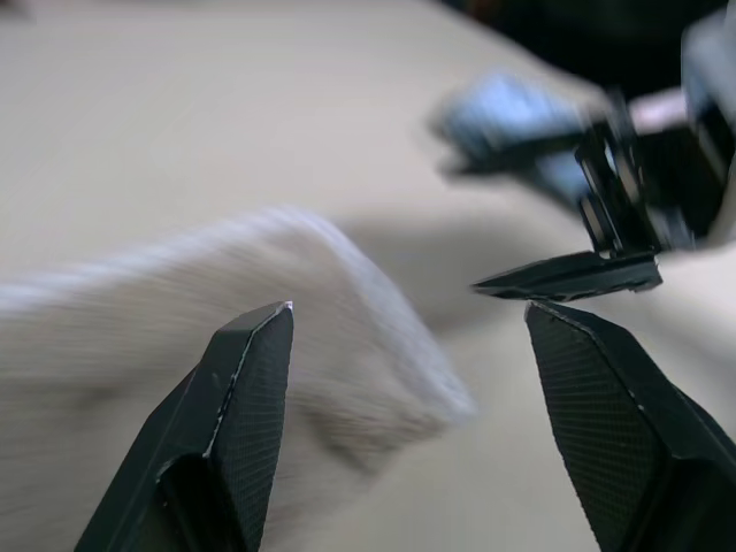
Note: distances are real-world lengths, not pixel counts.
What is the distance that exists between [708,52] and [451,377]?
149 millimetres

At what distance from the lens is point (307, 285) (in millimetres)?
226

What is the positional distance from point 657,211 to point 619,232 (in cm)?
1.7

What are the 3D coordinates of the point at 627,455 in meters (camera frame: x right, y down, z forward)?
(0.038, 0.026, 0.066)

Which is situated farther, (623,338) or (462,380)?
(462,380)

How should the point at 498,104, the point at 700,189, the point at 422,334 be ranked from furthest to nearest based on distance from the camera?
the point at 498,104, the point at 422,334, the point at 700,189

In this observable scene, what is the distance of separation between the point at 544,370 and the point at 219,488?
0.231ft

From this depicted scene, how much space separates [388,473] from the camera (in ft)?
0.56

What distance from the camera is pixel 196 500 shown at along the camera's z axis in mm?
61

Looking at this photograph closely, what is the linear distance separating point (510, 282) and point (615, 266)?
43 mm

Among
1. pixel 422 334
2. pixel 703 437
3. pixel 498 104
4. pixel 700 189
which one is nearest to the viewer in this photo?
pixel 703 437

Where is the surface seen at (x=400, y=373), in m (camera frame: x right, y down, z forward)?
(0.015, 0.042, 0.202)

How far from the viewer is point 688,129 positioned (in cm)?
16.2

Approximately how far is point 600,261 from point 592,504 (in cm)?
13.2

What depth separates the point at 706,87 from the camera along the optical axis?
0.14 meters

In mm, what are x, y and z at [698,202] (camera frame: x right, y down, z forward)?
(123, -28, 166)

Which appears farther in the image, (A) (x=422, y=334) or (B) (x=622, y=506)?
(A) (x=422, y=334)

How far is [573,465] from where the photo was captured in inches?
3.31

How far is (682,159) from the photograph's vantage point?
6.57 inches

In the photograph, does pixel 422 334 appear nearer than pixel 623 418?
No

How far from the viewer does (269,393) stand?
8.5 centimetres

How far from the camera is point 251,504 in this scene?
2.80 inches
